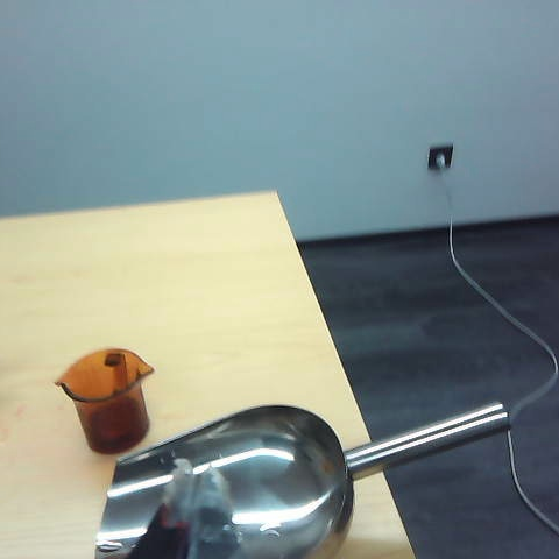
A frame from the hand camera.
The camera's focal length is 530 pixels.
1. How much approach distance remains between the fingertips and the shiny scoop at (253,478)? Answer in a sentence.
Along the gripper's pointing direction, the shiny scoop at (253,478) lies ahead of the fingertips by 17.0 centimetres.
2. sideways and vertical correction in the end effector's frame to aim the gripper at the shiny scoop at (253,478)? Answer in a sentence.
The in-plane displacement from the gripper axis to the shiny scoop at (253,478) amounts to 0.9 centimetres to the right and 21.7 centimetres down.
